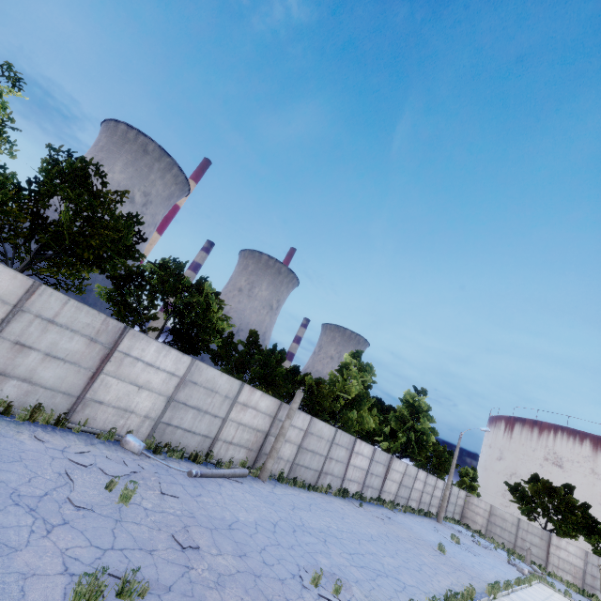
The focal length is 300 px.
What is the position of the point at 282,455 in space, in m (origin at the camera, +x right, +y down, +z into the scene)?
(-1.04, 8.84, 17.09)

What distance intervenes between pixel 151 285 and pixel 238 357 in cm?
708

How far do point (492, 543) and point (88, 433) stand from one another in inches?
1664

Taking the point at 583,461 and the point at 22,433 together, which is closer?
the point at 22,433

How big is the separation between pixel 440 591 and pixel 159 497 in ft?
38.2

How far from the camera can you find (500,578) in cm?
1881

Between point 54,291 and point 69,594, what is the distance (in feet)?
28.0

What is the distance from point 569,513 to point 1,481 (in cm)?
5084

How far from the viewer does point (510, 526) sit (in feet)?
117

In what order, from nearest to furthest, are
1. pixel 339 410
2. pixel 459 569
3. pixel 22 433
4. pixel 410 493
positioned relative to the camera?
pixel 22 433
pixel 459 569
pixel 339 410
pixel 410 493

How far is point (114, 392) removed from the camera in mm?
11195

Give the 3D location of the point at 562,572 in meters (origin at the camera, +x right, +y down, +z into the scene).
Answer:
(27.65, 28.64, 31.66)

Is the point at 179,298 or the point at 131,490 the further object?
the point at 179,298

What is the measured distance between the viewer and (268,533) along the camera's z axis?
9.47m

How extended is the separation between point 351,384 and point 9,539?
22.1 m

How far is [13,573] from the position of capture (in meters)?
4.34

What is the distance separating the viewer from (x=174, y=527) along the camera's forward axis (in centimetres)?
738

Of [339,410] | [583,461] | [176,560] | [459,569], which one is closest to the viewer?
[176,560]

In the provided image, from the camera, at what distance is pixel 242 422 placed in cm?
1516

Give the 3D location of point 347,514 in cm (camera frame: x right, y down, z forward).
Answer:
(259, 1169, 1644)

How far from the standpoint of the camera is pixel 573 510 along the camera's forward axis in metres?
34.5

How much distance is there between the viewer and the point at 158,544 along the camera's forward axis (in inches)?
255
